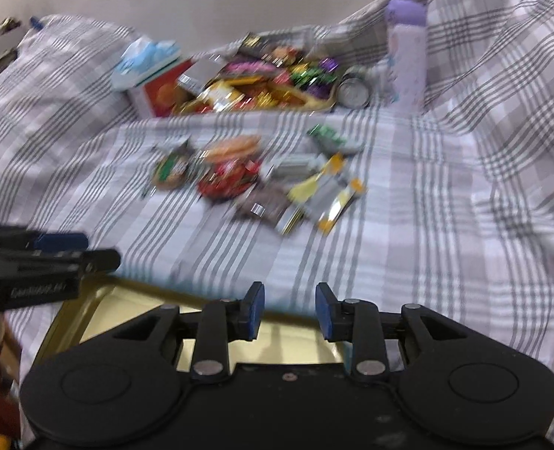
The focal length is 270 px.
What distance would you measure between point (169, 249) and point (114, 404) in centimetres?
25.1

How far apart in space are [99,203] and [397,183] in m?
0.409

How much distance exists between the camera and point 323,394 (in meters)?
0.049

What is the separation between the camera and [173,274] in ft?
0.842

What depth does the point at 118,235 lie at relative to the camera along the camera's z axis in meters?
0.307

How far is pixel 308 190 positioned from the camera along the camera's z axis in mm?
262

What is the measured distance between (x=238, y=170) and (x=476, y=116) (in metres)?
0.326

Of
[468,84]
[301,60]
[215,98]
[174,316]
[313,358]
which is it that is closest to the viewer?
[174,316]

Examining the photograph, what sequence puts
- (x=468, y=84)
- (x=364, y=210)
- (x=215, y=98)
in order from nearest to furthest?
(x=364, y=210) < (x=468, y=84) < (x=215, y=98)

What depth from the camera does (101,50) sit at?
433mm

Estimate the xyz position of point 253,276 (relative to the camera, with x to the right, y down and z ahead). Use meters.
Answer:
(-0.020, 0.044, 0.239)

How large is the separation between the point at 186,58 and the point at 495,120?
58.8 cm

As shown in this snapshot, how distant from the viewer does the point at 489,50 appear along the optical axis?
265 millimetres

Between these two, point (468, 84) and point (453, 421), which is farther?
point (468, 84)

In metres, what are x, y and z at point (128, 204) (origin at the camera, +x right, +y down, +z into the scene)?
(-0.205, -0.027, 0.343)

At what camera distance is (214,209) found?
0.306 metres

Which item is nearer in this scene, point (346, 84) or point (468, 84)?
point (468, 84)

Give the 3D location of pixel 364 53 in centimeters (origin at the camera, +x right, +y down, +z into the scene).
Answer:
(16.4, -33.2, 44.3)

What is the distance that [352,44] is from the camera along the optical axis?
42.9 cm

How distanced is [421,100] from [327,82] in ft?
0.525

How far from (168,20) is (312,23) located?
0.341 meters

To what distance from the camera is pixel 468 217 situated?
236 millimetres

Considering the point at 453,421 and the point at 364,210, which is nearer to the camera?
the point at 453,421
